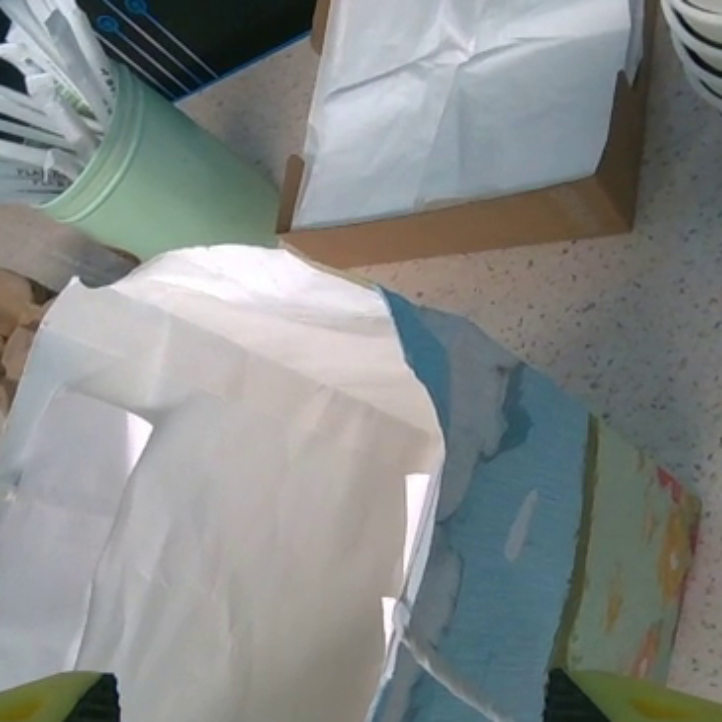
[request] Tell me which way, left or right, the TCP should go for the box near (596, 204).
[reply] Right
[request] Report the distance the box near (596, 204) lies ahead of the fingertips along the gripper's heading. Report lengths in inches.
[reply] Approximately 12.8 in
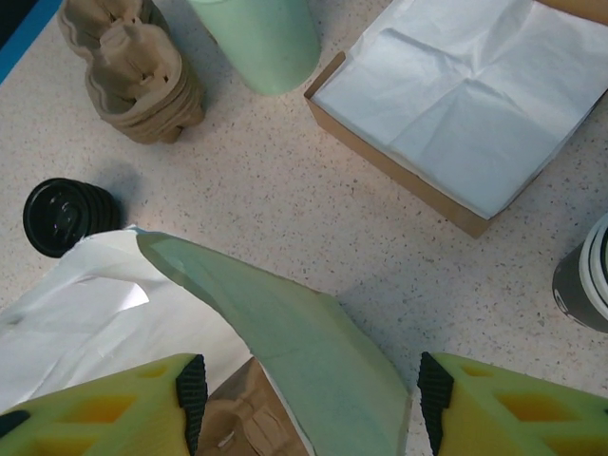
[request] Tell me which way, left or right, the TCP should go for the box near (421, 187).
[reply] Right
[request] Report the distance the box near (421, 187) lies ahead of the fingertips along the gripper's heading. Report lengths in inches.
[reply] Approximately 9.5 in
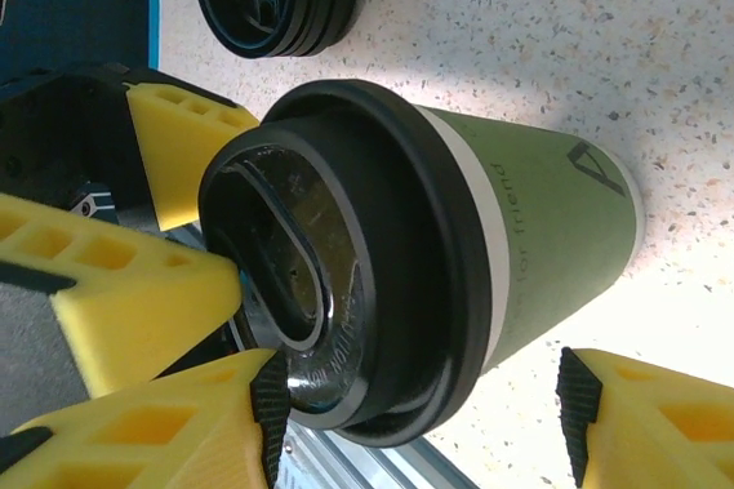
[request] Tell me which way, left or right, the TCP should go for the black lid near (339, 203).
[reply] Left
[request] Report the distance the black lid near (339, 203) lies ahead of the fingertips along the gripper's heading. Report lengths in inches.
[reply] Approximately 0.6 in
